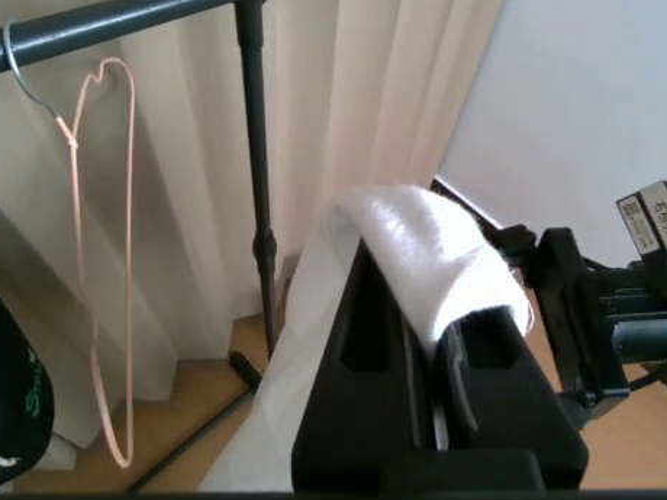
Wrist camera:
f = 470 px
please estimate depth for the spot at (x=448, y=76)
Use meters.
1.30 m
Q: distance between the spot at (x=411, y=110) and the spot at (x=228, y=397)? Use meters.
0.94 m
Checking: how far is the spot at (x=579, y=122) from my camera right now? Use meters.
1.23 m
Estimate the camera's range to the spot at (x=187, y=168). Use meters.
0.81 m
